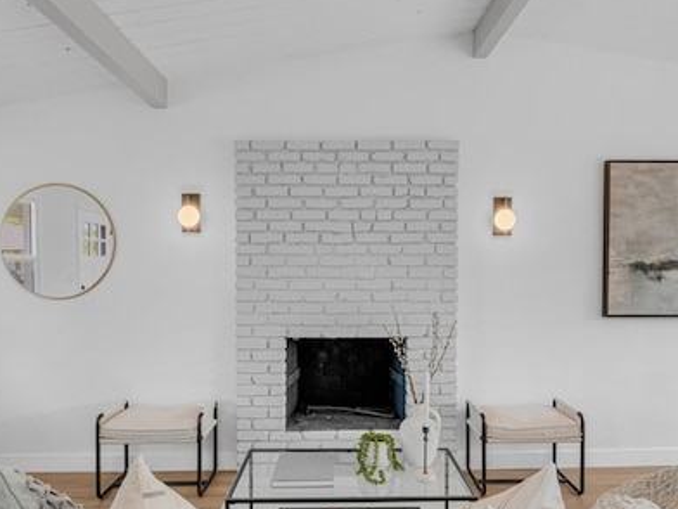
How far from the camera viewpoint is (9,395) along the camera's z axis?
12.2 ft

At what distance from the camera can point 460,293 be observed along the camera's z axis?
3.76 meters

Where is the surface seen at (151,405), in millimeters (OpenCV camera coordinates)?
(-1149, 930, 3694)

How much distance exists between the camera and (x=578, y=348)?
378cm

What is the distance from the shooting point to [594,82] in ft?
12.4

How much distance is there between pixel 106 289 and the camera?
3723 mm

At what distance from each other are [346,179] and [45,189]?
183cm

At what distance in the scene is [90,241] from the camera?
372 centimetres

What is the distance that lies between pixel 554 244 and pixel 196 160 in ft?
7.50

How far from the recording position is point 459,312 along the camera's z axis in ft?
12.3

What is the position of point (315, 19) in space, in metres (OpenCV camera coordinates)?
(-0.12, -1.21, 3.18)

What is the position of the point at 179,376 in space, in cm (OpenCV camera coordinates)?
(-99, 75, 372)

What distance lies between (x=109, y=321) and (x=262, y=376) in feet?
3.28

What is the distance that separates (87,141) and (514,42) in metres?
2.70

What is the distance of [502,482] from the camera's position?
356 cm

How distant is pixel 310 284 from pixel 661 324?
2.24 metres

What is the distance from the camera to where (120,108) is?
12.2ft

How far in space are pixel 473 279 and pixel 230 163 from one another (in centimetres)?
166
